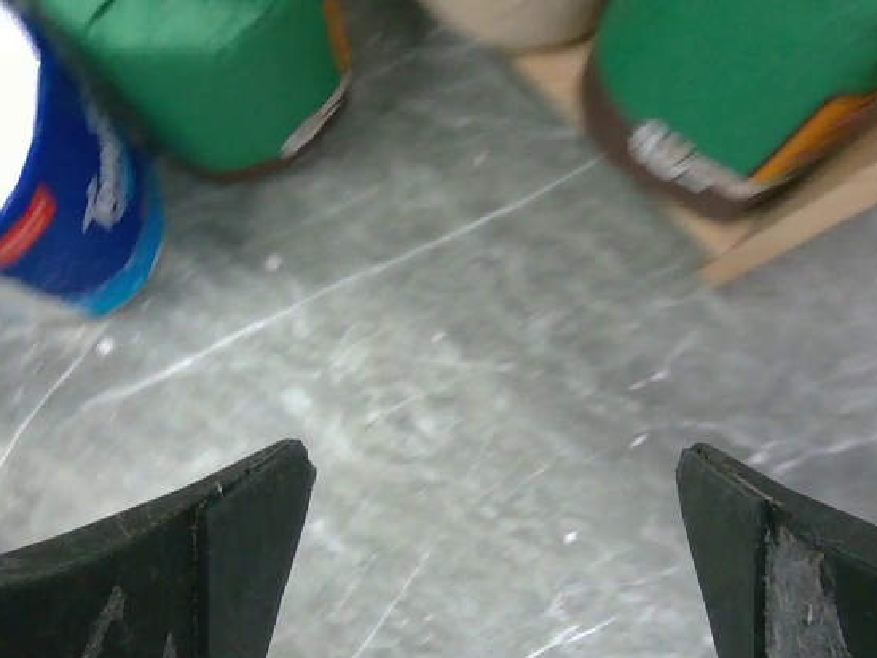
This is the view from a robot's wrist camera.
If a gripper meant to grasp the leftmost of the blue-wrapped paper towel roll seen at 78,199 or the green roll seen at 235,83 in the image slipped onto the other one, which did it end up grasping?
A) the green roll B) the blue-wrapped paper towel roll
A)
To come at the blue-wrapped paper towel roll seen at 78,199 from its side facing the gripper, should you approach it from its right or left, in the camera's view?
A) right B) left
A)
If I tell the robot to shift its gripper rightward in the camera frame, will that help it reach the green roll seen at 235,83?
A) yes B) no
B)
